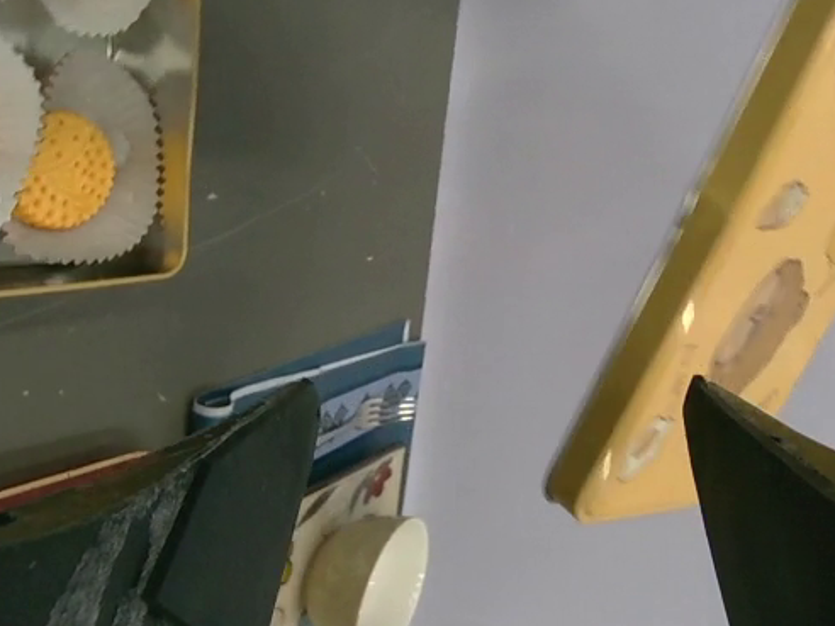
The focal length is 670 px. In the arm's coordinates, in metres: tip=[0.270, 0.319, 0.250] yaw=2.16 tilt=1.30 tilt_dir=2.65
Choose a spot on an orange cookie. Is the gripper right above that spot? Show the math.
Orange cookie: at (70, 178)
Spot straight below the gripper: left of the image
Gap right in the image ~ 0.082 m
Gap up in the image ~ 0.015 m
Image right, in the arm's axes = (cos(yaw), sin(yaw)) = (cos(2.16), sin(2.16)) = (-0.556, 0.831)
Image up, in the arm's axes = (-sin(yaw), cos(yaw)) = (-0.831, -0.556)
Move = gap right * image right + gap up * image up = 0.082 * (-0.556, 0.831) + 0.015 * (-0.831, -0.556) = (-0.058, 0.060) m
Target = tip + move = (0.270, 0.319) + (-0.058, 0.060) = (0.212, 0.379) m
Length of the move = sqrt((-0.058)**2 + 0.060**2) = 0.083 m
Lined up (within 0.02 m)? 0.083 >= 0.02, so no
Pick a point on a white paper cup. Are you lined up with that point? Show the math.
White paper cup: at (365, 575)
Spot straight below the gripper: left of the image
Gap right in the image ~ 0.189 m
Gap up in the image ~ -0.288 m
Image right, in the arm's axes = (cos(yaw), sin(yaw)) = (cos(2.16), sin(2.16)) = (-0.556, 0.831)
Image up, in the arm's axes = (-sin(yaw), cos(yaw)) = (-0.831, -0.556)
Move = gap right * image right + gap up * image up = 0.189 * (-0.556, 0.831) + (-0.288) * (-0.831, -0.556) = (0.134, 0.317) m
Target = tip + move = (0.270, 0.319) + (0.134, 0.317) = (0.404, 0.636) m
Length of the move = sqrt(0.134**2 + 0.317**2) = 0.344 m
Lined up (within 0.02 m)? 0.344 >= 0.02, so no
